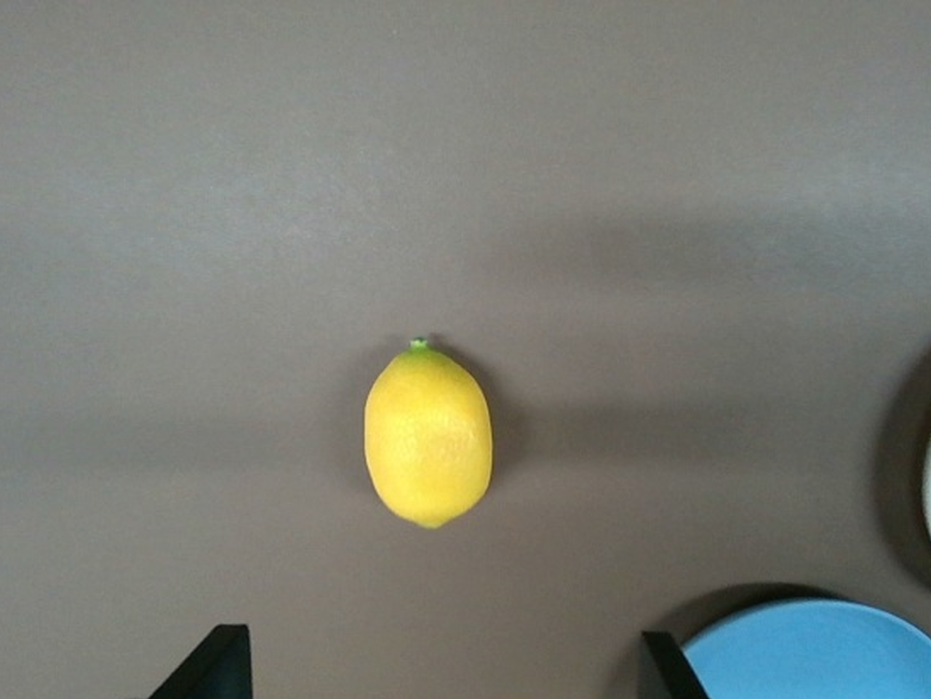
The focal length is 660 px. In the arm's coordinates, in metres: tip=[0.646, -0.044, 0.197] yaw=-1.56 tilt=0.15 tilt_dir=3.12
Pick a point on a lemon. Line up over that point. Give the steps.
Lemon: pixel (426, 411)
Going straight down, the gripper lands at: (465, 473)
Offset right in the picture ≈ -0.018 m
Offset up in the picture ≈ 0.030 m
Picture right, in the arm's axes = (cos(yaw), sin(yaw)) = (cos(-1.56), sin(-1.56)) = (0.011, -1.000)
Picture up, in the arm's axes = (-sin(yaw), cos(yaw)) = (1.000, 0.011)
Move = offset right × picture right + offset up × picture up = -0.018 × (0.011, -1.000) + 0.030 × (1.000, 0.011) = (0.030, 0.018) m
New position = tip + move = (0.646, -0.044) + (0.030, 0.018) = (0.676, -0.026) m
Distance to move = √(0.030² + 0.018²) = 0.035 m
Lined up before moving (within 0.02 m)? 0.035 ≥ 0.02, so no
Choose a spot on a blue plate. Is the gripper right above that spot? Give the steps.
Blue plate: pixel (848, 677)
Going straight down, the gripper lands at: (465, 473)
Offset right in the picture ≈ 0.225 m
Offset up in the picture ≈ -0.151 m
Picture right, in the arm's axes = (cos(yaw), sin(yaw)) = (cos(-1.56), sin(-1.56)) = (0.011, -1.000)
Picture up, in the arm's axes = (-sin(yaw), cos(yaw)) = (1.000, 0.011)
Move = offset right × picture right + offset up × picture up = 0.225 × (0.011, -1.000) + (-0.151) × (1.000, 0.011) = (-0.149, -0.227) m
New position = tip + move = (0.646, -0.044) + (-0.149, -0.227) = (0.497, -0.271) m
Distance to move = √((-0.149)² + (-0.227)²) = 0.272 m
Lined up (within 0.02 m)? 0.272 ≥ 0.02, so no
